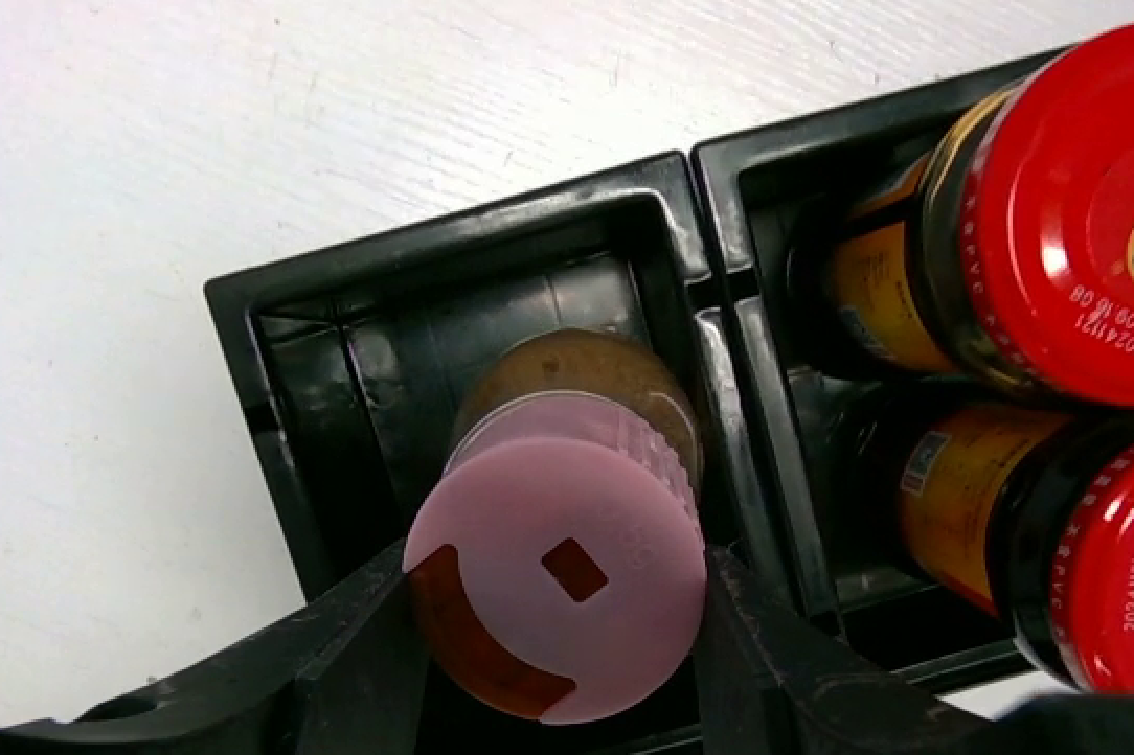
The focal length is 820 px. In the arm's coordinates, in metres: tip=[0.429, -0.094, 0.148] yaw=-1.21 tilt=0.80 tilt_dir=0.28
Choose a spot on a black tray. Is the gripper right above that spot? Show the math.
Black tray: at (354, 344)
Going straight down, the gripper lands at: (563, 560)
Offset right in the image ≈ -0.064 m
Offset up in the image ≈ 0.046 m
Image right, in the arm's axes = (cos(yaw), sin(yaw)) = (cos(-1.21), sin(-1.21)) = (0.353, -0.936)
Image up, in the arm's axes = (-sin(yaw), cos(yaw)) = (0.936, 0.353)
Move = offset right × image right + offset up × image up = -0.064 × (0.353, -0.936) + 0.046 × (0.936, 0.353) = (0.020, 0.076) m
Goal = tip + move = (0.429, -0.094) + (0.020, 0.076) = (0.449, -0.018) m
Length of the move = √(0.020² + 0.076²) = 0.079 m
Lined up (within 0.02 m)? 0.079 ≥ 0.02, so no
